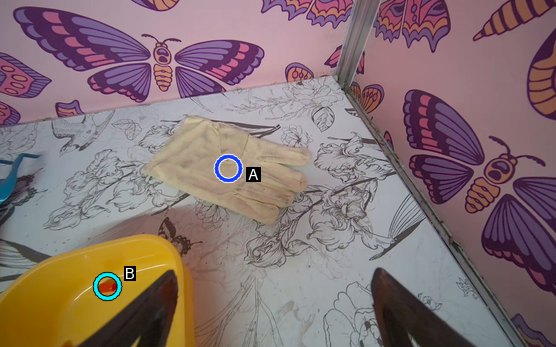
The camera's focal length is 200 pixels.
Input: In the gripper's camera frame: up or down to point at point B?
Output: down
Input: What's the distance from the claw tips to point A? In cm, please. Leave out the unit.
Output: 24.0
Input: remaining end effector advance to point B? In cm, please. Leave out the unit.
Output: 8.1
